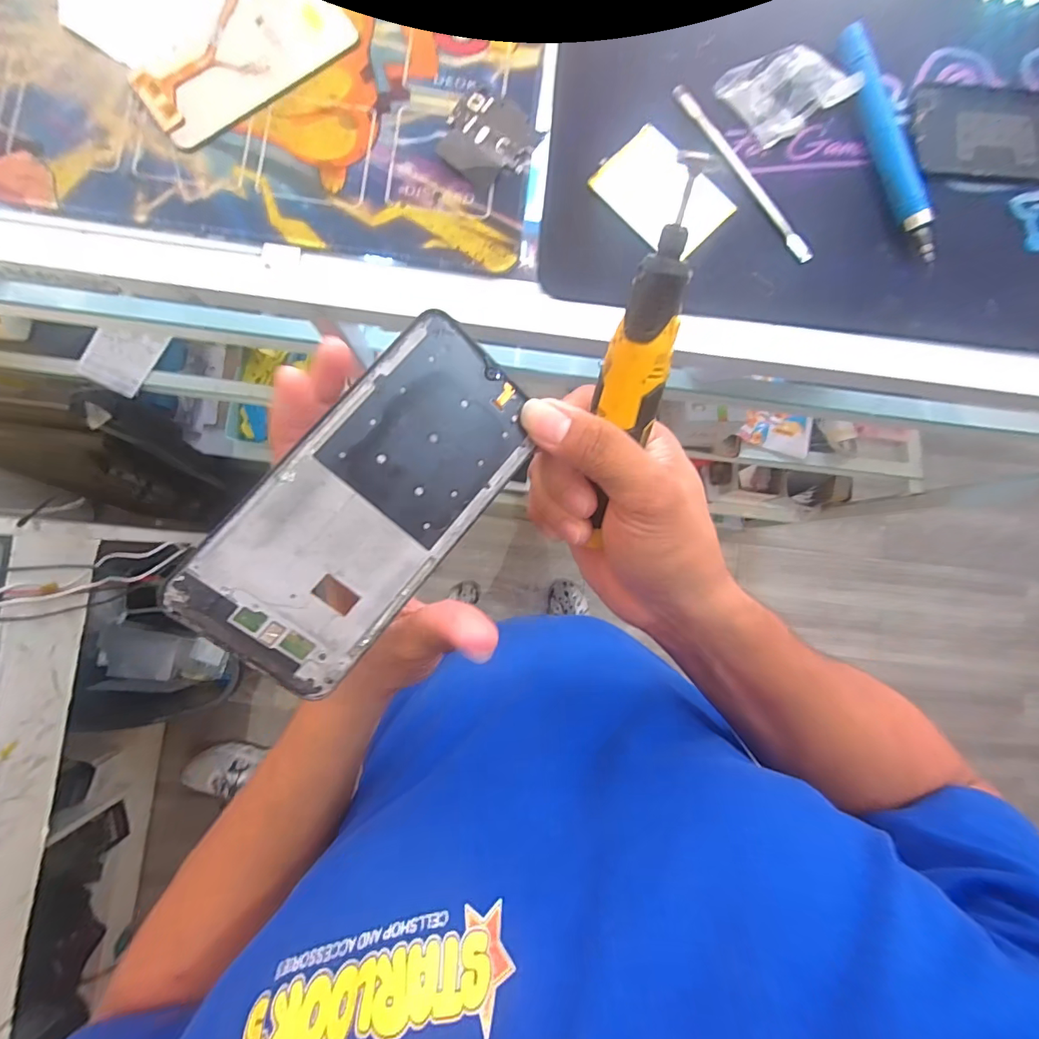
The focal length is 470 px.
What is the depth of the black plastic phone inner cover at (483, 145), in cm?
34.4
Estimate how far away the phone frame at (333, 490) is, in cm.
19.4
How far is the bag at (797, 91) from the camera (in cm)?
35.4
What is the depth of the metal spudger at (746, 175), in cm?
35.4
